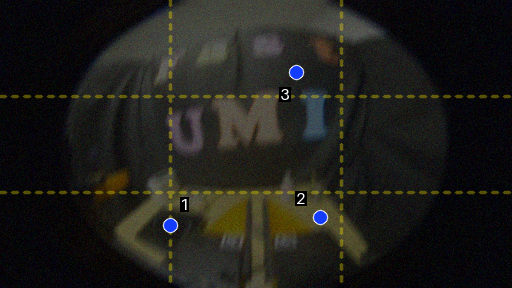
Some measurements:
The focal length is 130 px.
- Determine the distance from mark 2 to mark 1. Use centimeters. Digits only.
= 65.7
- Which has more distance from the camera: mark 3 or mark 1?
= mark 3
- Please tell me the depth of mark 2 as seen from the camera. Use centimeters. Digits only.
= 44.5
